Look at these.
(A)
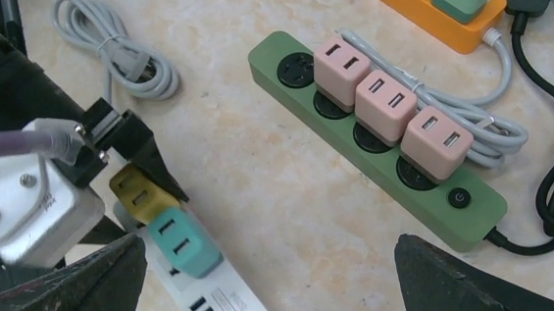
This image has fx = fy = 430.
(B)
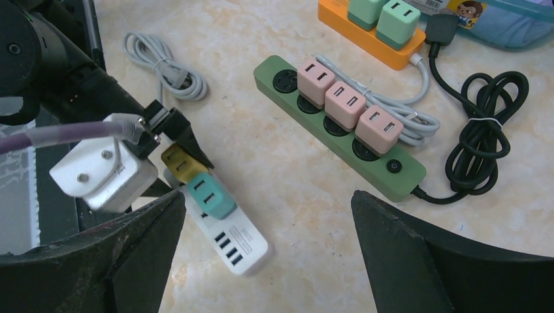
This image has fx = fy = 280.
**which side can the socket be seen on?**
Right

